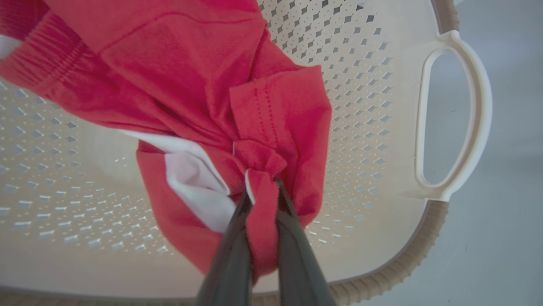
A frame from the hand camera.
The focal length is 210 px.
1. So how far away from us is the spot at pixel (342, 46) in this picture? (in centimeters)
About 16.5cm.
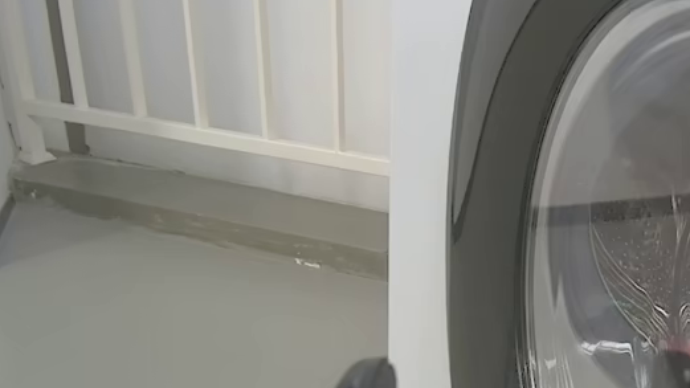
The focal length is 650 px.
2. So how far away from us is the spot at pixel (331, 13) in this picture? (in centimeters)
About 152.8cm.
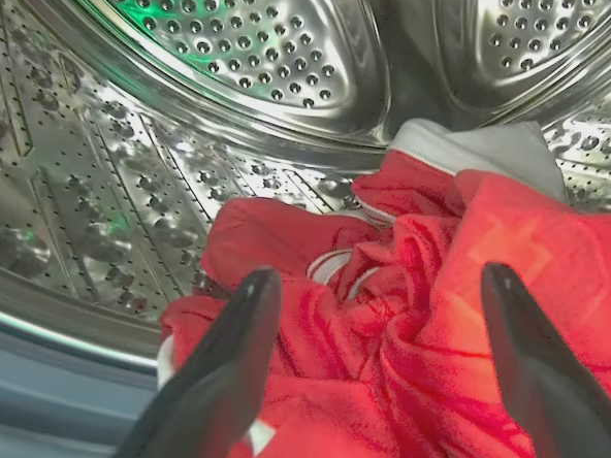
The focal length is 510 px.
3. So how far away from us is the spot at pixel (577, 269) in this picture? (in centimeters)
About 11.7cm.
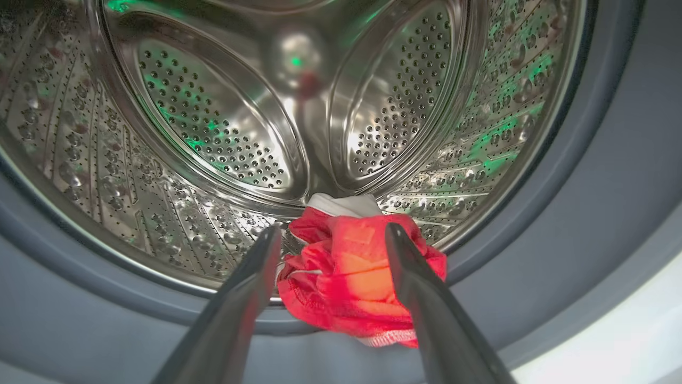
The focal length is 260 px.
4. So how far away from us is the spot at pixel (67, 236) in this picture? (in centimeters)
About 14.6cm.
